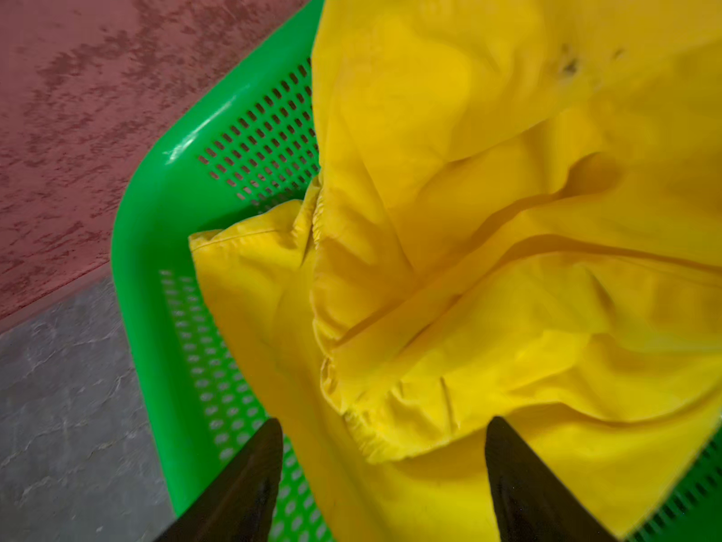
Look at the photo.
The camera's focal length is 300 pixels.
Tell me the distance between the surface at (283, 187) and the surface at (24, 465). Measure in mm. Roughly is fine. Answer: Roughly 358 millimetres in a straight line.
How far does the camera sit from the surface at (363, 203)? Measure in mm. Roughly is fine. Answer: Roughly 156 millimetres from the viewpoint.
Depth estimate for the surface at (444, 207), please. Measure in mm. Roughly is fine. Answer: The surface at (444, 207) sits about 144 millimetres away.
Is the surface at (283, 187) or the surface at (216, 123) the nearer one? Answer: It looks like the surface at (216, 123) is nearer.
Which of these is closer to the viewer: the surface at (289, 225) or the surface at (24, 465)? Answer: Going with the surface at (289, 225).
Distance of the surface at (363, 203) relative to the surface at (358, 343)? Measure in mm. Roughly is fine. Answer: Around 65 millimetres, point to point.
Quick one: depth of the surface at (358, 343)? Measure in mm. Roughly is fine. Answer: It's 142 millimetres away.
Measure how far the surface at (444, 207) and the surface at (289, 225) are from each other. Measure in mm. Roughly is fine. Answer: Straight line: 127 millimetres.
